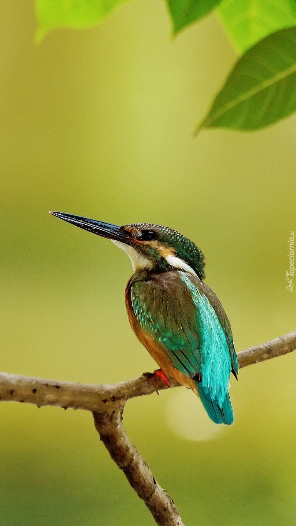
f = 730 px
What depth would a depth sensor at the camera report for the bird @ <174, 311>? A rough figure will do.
35 cm
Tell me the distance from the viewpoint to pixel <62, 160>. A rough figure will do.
41 cm
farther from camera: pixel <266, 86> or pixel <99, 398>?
pixel <99, 398>
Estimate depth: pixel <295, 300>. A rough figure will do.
41 cm
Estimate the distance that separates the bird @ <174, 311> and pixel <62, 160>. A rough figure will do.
12 cm
